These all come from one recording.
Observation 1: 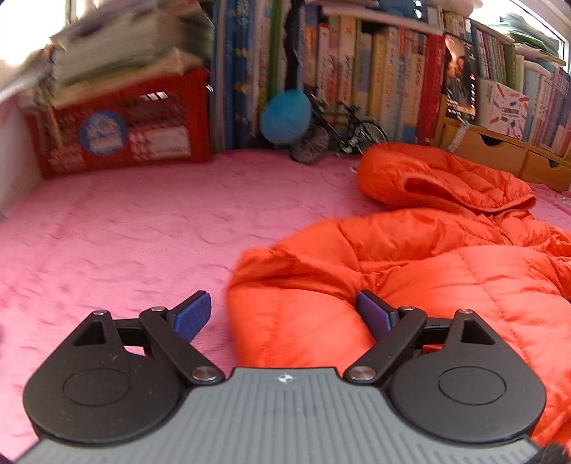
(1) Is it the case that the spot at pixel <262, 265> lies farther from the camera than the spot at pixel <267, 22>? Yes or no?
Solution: No.
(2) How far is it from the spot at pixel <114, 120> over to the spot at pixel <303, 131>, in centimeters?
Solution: Around 28.8 centimeters.
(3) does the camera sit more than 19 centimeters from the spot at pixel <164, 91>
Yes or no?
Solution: Yes.
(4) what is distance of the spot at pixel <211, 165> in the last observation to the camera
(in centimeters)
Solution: Around 35.5 centimeters.
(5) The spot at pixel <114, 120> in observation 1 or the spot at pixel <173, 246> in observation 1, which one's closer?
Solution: The spot at pixel <173, 246> in observation 1.
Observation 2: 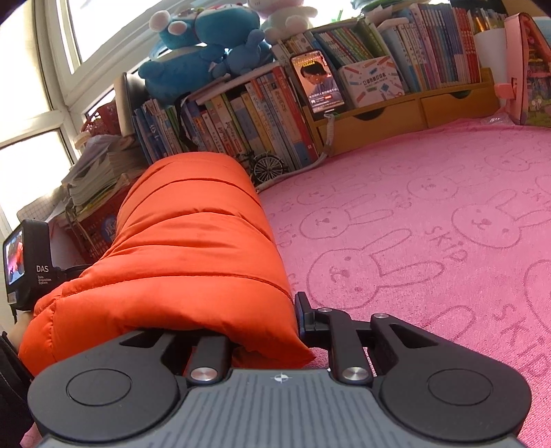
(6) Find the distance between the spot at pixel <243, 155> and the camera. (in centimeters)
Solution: Around 54.0 centimeters.
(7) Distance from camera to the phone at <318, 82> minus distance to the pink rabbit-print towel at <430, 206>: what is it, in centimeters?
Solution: Around 24.1 centimeters.
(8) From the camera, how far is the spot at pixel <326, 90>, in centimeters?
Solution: Around 46.8 centimeters.
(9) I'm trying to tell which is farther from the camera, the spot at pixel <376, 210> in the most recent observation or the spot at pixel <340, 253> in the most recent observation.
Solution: The spot at pixel <376, 210> in the most recent observation.
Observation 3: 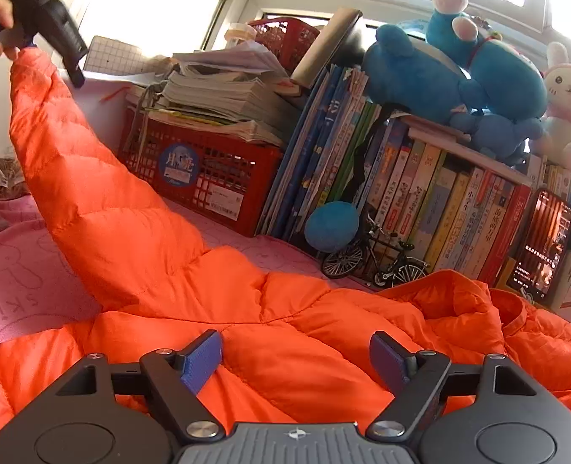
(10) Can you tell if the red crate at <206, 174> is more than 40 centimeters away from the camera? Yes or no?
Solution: Yes.
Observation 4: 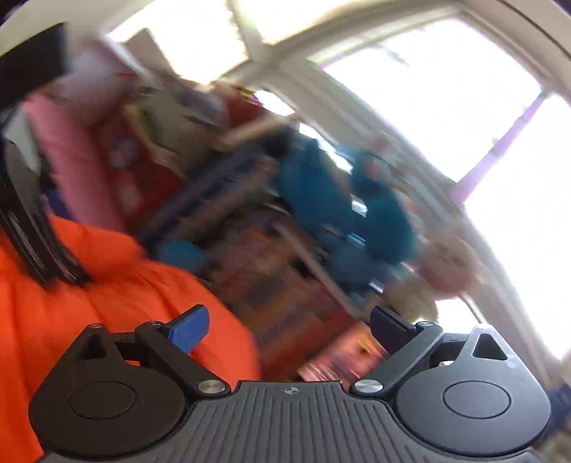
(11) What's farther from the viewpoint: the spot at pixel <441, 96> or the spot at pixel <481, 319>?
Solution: The spot at pixel <441, 96>.
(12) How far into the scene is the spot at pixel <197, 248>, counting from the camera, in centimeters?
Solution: Around 41.0 centimeters.
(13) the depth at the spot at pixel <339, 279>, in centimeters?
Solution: Around 42.3 centimeters.
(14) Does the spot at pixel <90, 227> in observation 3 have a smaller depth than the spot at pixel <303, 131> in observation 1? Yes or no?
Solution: Yes.
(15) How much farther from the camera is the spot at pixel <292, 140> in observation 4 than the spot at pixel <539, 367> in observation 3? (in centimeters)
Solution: 27.8 centimeters.
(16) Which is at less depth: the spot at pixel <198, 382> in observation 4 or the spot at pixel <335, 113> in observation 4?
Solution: The spot at pixel <198, 382> in observation 4.
